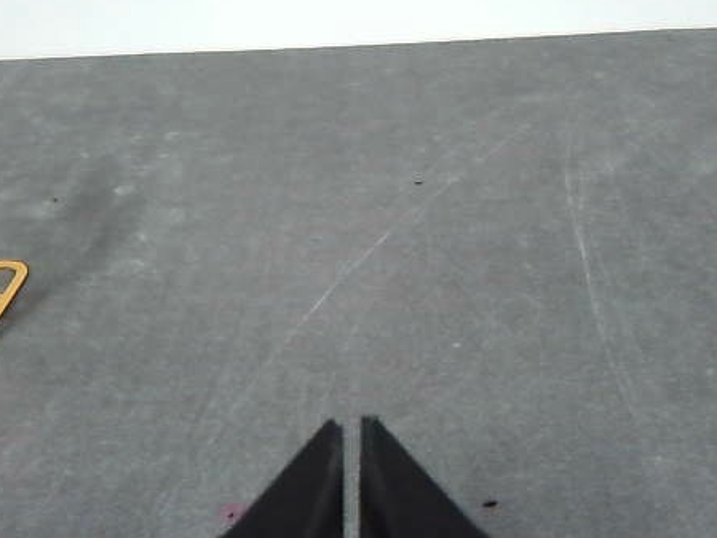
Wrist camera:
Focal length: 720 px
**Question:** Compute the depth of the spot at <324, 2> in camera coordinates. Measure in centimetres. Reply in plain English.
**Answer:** The scene depth at the spot at <324, 2> is 67.9 cm.

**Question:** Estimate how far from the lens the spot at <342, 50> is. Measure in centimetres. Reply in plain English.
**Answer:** The scene depth at the spot at <342, 50> is 69.3 cm.

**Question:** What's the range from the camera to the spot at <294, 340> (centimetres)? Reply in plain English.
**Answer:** In this image, the depth of the spot at <294, 340> is roughly 33.0 cm.

